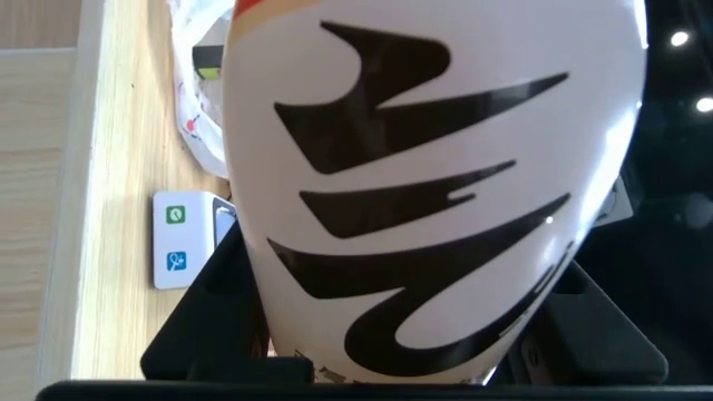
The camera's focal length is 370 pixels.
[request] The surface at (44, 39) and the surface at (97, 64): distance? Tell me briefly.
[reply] Looks like 4 centimeters.
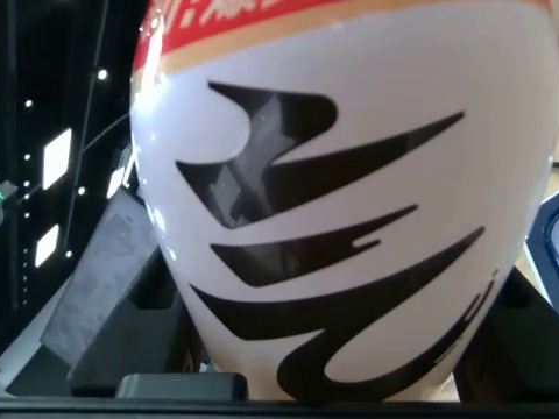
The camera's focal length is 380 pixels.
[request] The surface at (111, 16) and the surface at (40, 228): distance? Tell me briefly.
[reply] Looks like 200 centimeters.
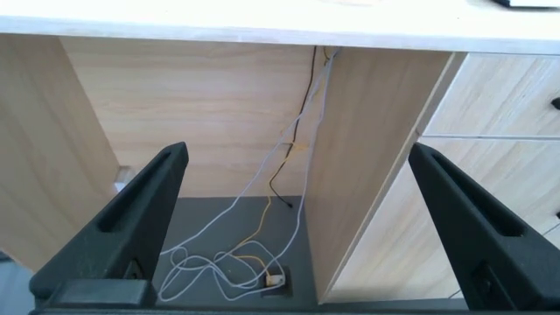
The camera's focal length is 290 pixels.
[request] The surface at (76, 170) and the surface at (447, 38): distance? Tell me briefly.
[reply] Looks like 93 centimeters.
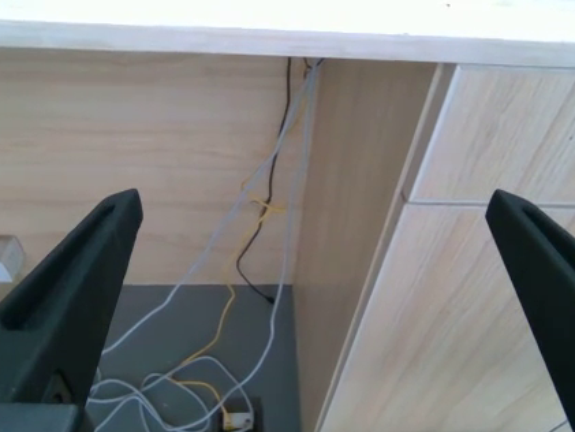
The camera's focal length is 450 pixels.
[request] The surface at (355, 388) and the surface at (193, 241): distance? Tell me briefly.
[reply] Looks like 60 centimeters.
